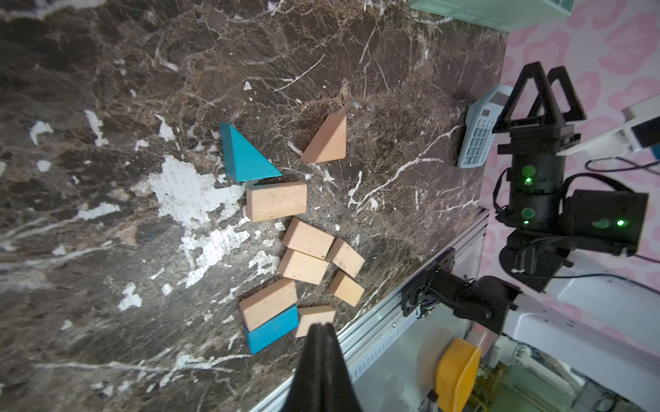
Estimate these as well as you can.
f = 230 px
> Measure the sideways offset of the blue triangle at [246, 163] from the jaws.
A. right: 2 inches
B. left: 2 inches
B
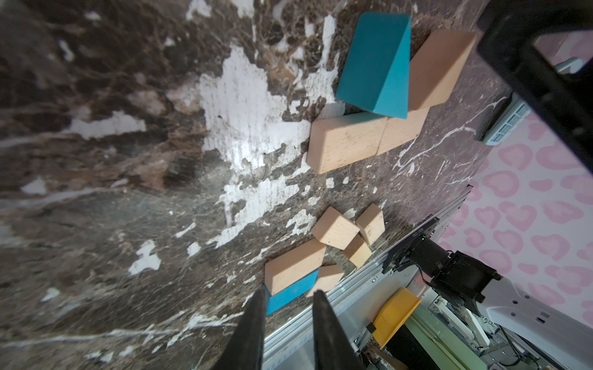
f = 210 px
> Measure the sideways offset of the tan triangle at [437, 62] from the jaws.
A. right: 4 inches
B. left: 4 inches
A
